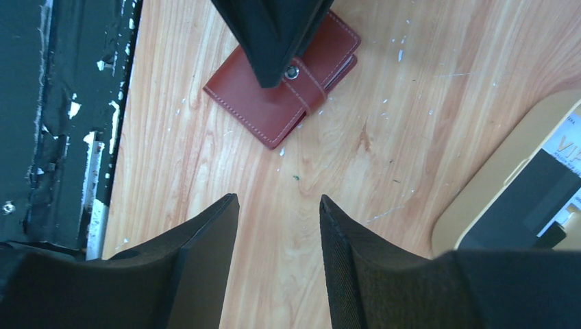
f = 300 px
the depth at pixel (33, 42), in mm? Return JSON.

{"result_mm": 233}

what is distance of pixel (501, 180) to the camera
Give it in mm. Return JSON.

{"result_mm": 220}

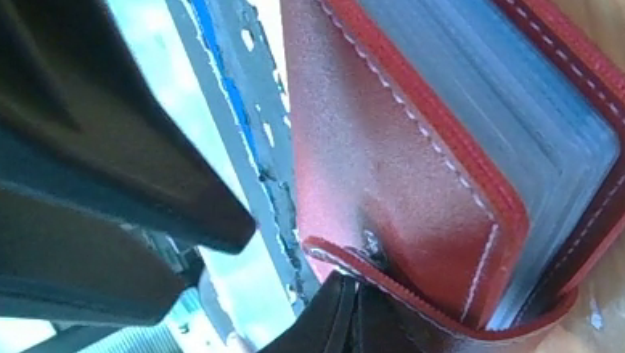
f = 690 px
the depth at pixel (339, 111), in mm? Return JSON.

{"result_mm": 112}

what is distance of pixel (392, 291) to the camera
Give it in mm. Return JSON.

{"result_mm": 118}

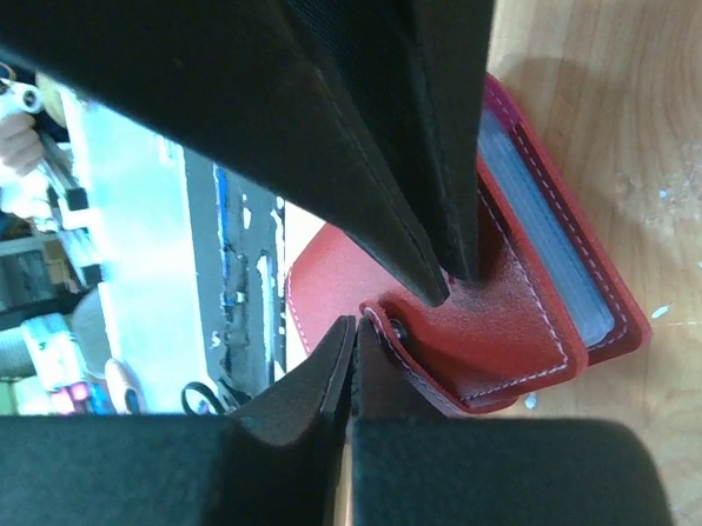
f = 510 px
the depth at pixel (518, 6), in mm? Return JSON.

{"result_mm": 113}

what is distance of pixel (439, 21) to the camera
Give it in mm. Return JSON.

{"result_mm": 55}

